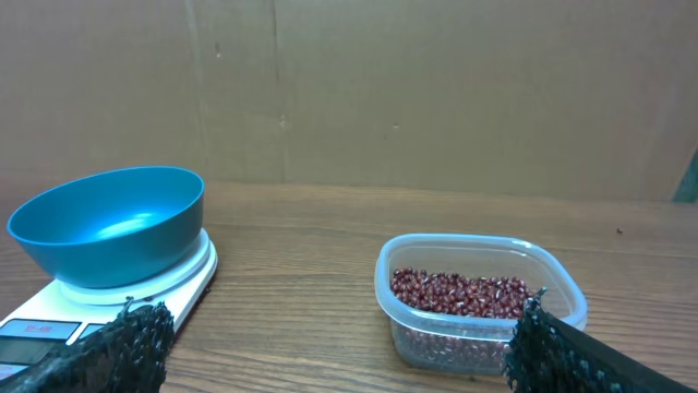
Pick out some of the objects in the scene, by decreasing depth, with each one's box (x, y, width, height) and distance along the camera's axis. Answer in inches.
1. blue bowl: [7, 167, 197, 121], 16.1 in
2. white kitchen scale: [0, 228, 218, 152], 12.6 in
3. clear plastic container: [375, 234, 212, 140], 10.4 in

